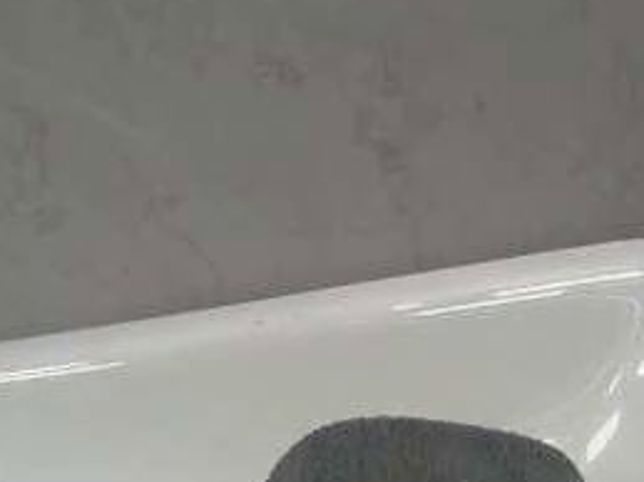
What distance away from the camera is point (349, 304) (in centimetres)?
30.1

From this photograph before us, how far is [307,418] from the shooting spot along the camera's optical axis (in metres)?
0.286

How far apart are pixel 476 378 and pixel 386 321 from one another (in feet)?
0.106

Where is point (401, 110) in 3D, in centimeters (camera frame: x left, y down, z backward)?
(-2.4, -3.8, -29.4)

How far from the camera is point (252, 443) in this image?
286 mm

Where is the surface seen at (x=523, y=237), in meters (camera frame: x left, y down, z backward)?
(-0.064, -0.001, -0.309)

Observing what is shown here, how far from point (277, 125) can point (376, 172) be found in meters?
0.033

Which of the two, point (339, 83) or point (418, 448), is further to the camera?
point (339, 83)

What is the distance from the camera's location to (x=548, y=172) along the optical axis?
0.995 ft

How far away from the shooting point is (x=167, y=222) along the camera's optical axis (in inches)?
11.85

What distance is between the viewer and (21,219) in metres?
0.298

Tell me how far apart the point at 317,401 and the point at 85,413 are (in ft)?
0.229

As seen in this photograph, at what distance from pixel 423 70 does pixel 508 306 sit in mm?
74

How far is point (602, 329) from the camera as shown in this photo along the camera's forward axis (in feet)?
0.925

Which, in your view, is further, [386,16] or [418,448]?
[386,16]

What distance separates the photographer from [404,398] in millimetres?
284

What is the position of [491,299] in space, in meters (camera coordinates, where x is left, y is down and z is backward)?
(-0.051, 0.018, -0.292)

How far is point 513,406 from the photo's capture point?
28.1 centimetres

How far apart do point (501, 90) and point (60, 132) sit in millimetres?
129

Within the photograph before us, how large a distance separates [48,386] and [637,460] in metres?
0.174
